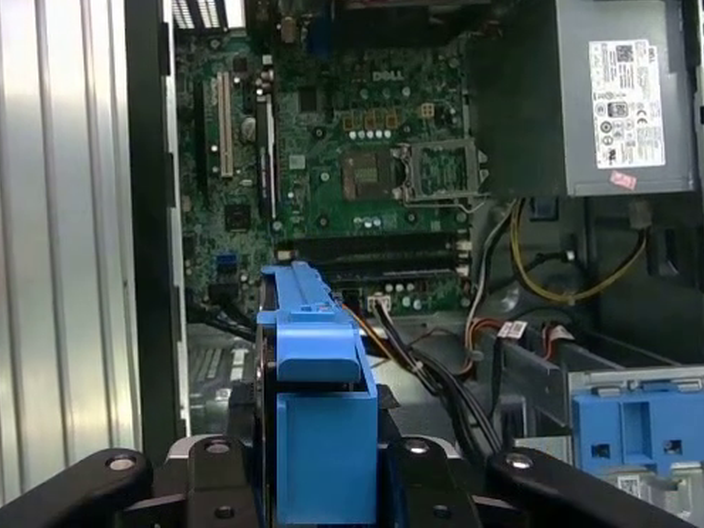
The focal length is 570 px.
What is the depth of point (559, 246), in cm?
48.7
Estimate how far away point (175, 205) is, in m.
0.32
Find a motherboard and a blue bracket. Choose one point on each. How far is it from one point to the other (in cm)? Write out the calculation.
Motherboard: pixel (335, 162), depth: about 47.5 cm
Blue bracket: pixel (328, 425), depth: about 11.8 cm
Offset in the image plane: about 8.6 cm
Depth offset = 47.5 - 11.8 = 35.7 cm
Total distance = sqrt(offset in the image plane^2 + depth offset^2) = sqrt(8.6^2 + 35.7^2) = 36.7 cm
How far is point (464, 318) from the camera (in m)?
0.48
